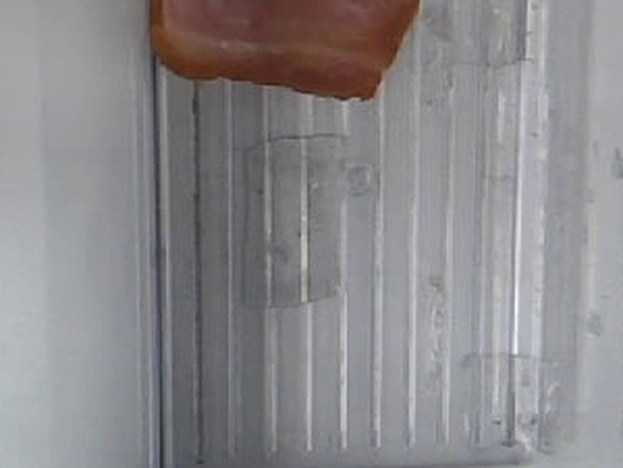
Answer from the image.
Work out how far pixel 385,425 is from the camera's viewpoint. [inches] Round it.
13 inches

What's the 3D distance pixel 385,425 to pixel 212,36? [inches] Round it.
5 inches

Where along the depth axis is pixel 349,346, counting from the camera? [inches] Round it.
13 inches

what depth is pixel 212,36 at
[inches] Round it.
11 inches

depth of pixel 266,275
[inches] Round it.
12 inches

Depth to pixel 283,48, please. [inches] Round it.
12 inches

In this picture, how far from the camera is pixel 50,390? [inches] Round it.
12 inches

What is the true 3D distance from pixel 50,390 to pixel 266,275? [inches] Round it.
3 inches

